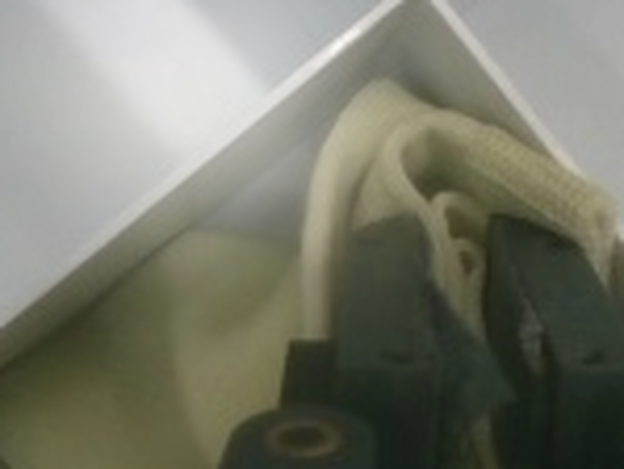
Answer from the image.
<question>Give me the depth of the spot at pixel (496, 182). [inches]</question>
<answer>3 inches.</answer>
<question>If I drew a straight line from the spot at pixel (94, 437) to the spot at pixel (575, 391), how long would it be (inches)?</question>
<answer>3 inches.</answer>
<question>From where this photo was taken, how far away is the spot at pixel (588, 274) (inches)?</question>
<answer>3 inches.</answer>
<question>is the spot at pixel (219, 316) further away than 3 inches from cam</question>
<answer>Yep.</answer>
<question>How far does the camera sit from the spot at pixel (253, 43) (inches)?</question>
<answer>6 inches.</answer>
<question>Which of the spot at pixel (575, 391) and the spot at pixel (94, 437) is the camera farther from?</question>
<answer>The spot at pixel (94, 437).</answer>
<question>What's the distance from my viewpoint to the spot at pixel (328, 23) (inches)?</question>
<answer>5 inches.</answer>
